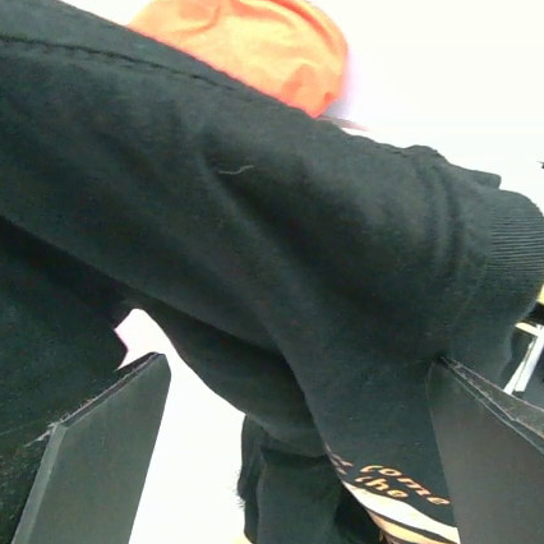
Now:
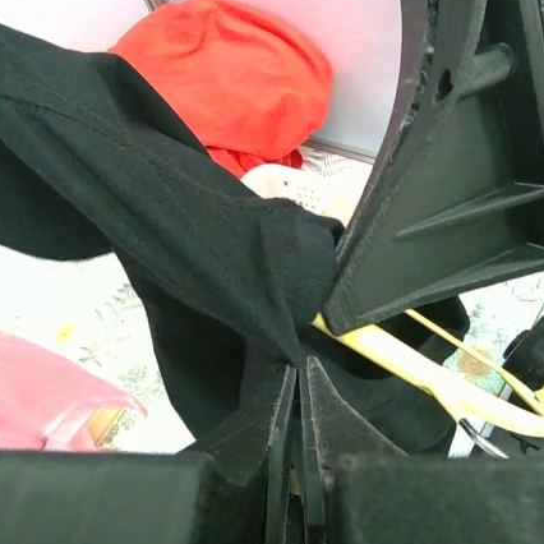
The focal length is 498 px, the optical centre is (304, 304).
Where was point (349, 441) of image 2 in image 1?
on the gripper
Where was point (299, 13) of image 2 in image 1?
out of view
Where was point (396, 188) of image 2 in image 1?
moved
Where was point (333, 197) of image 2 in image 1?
hidden
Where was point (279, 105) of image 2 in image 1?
[295, 76]
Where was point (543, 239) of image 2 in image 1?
moved
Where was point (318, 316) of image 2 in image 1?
moved
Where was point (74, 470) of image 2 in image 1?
on the gripper
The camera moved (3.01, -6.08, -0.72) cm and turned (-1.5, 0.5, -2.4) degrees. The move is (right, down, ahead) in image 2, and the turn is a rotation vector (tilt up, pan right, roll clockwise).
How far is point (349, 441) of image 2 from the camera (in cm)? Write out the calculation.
Same point in image 1: it moves with the camera, so can't triangulate
Depth: about 8.4 cm
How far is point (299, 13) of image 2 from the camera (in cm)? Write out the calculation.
Same point in image 1: out of view, so can't triangulate
Depth: about 69.2 cm
